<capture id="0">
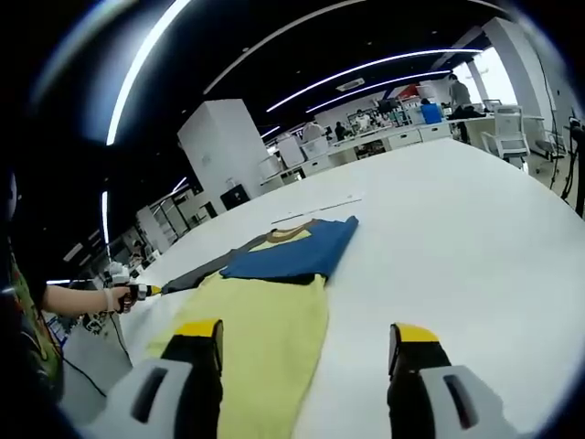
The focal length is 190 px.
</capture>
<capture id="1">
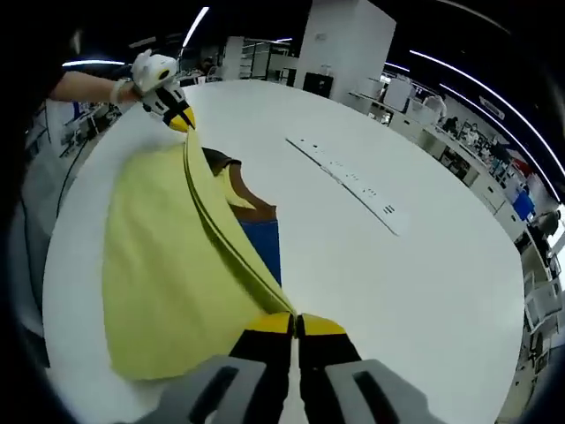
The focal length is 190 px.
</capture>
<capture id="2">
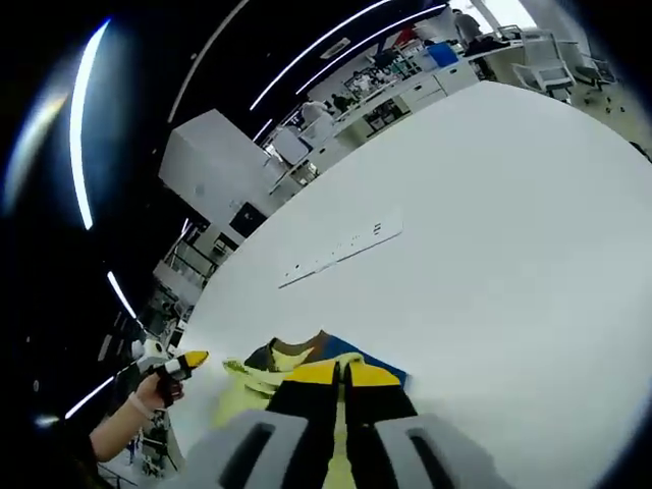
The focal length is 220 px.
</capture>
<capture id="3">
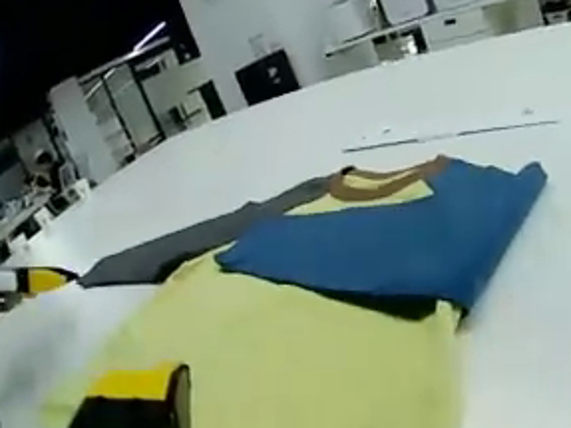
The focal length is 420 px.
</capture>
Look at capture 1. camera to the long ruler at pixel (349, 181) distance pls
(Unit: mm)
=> 299 millimetres
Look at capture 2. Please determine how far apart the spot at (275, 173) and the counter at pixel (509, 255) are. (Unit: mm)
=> 2587 millimetres
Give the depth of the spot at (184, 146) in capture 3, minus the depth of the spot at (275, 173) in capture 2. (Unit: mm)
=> -941 millimetres
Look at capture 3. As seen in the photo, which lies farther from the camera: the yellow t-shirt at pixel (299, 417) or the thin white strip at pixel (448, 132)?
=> The thin white strip
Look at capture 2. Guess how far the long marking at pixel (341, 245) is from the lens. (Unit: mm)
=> 384 millimetres
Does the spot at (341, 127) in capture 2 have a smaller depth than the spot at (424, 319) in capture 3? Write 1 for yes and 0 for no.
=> 0
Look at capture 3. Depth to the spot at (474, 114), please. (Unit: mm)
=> 480 millimetres
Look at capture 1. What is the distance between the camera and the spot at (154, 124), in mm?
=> 396 millimetres
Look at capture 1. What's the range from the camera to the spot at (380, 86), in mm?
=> 1688 millimetres
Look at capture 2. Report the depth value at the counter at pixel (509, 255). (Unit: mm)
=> 154 millimetres
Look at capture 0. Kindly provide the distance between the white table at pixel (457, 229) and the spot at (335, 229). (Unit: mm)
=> 219 millimetres
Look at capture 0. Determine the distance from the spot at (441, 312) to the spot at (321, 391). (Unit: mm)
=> 126 millimetres
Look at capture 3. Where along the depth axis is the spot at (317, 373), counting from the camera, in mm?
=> 235 millimetres
